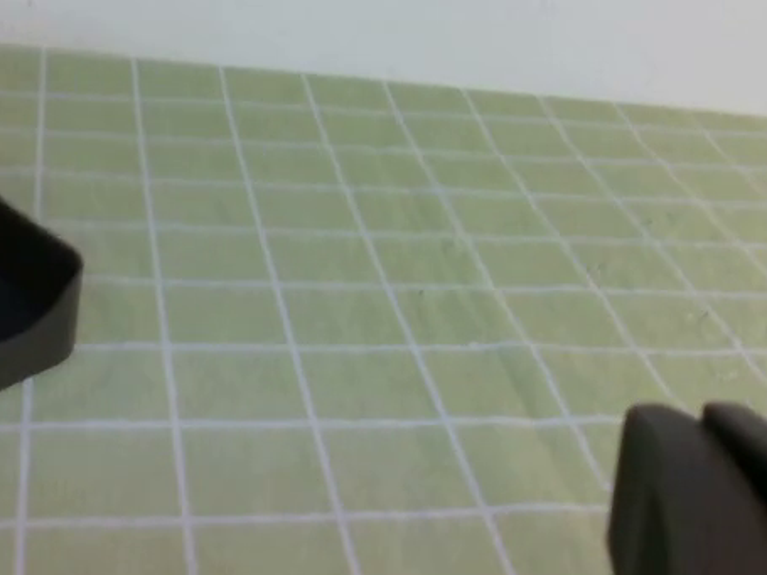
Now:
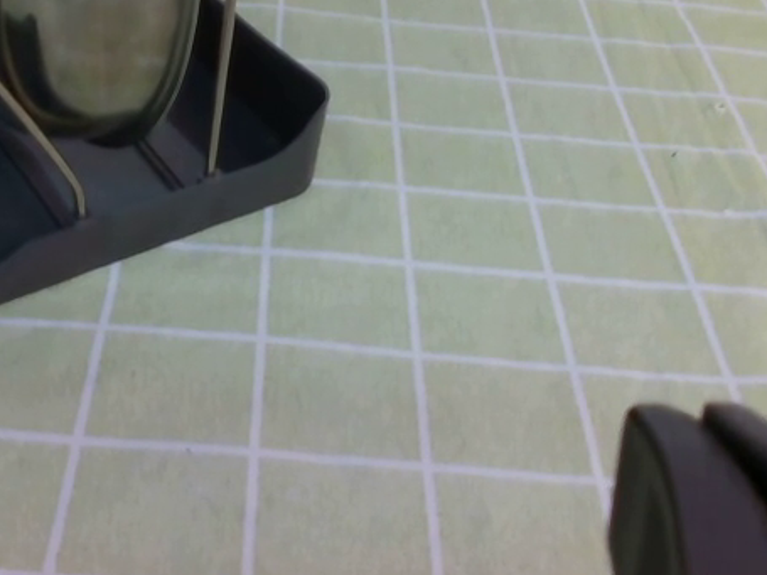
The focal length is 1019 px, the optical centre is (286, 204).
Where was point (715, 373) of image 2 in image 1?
[471, 505]
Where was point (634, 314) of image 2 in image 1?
[394, 453]
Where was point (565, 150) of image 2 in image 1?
[323, 296]
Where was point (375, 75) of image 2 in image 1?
[136, 233]
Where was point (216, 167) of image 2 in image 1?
out of view
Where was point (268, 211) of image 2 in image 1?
[28, 383]
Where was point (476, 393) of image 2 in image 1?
[246, 554]
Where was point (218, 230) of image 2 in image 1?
out of view
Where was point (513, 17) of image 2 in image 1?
[268, 170]
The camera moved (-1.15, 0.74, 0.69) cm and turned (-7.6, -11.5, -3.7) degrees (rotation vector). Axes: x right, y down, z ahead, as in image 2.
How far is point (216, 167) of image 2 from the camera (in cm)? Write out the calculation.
In image 1: out of view, so can't triangulate
Estimated depth ≈ 36.6 cm
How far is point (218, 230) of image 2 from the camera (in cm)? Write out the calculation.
In image 1: out of view, so can't triangulate
Estimated depth ≈ 34.0 cm
